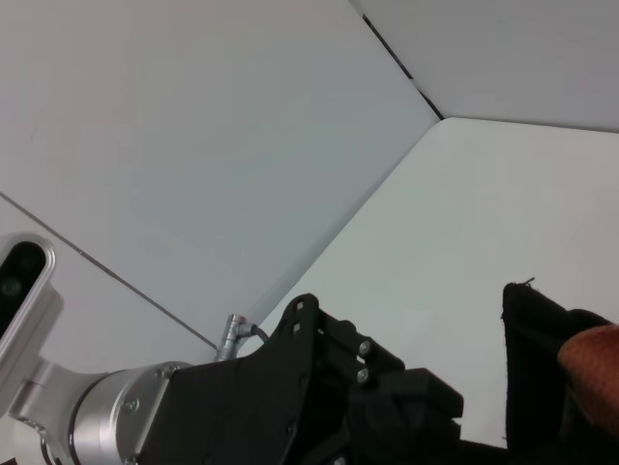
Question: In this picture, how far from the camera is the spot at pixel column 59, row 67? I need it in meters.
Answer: 0.573

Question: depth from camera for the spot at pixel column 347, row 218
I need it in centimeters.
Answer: 75.6

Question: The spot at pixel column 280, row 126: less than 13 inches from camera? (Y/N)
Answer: N

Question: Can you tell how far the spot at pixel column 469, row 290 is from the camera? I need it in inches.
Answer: 20.1

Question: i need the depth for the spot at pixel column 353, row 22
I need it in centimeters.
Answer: 69.1

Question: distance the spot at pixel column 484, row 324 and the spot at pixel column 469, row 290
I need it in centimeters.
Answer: 4.3

